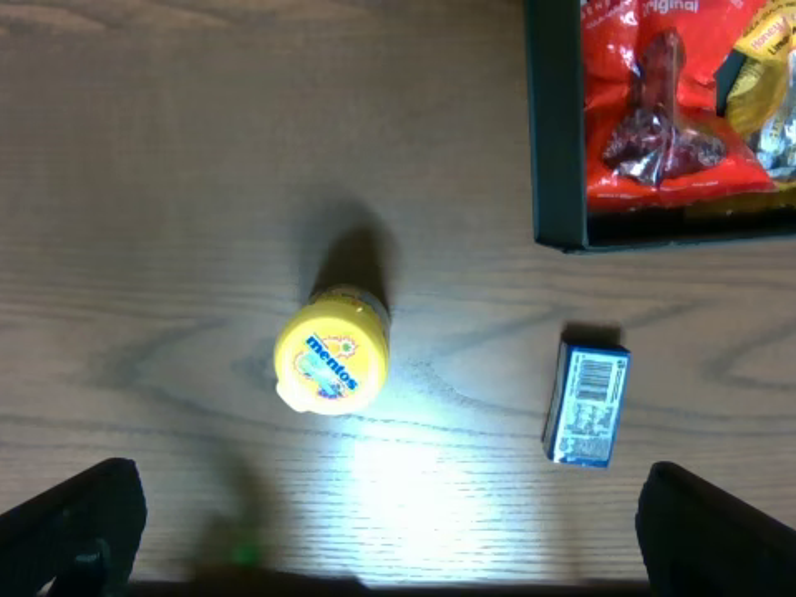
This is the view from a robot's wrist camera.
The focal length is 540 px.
Which side edge of the frame is the small blue box at column 592, row 367 closest to: left or right?
right
If a hand at the photo's centre retreats from the red snack packet at column 670, row 160, does it go left or right?
left
The small blue box at column 592, row 367 would linger in the frame longest under a pan in which direction, left or right?
right
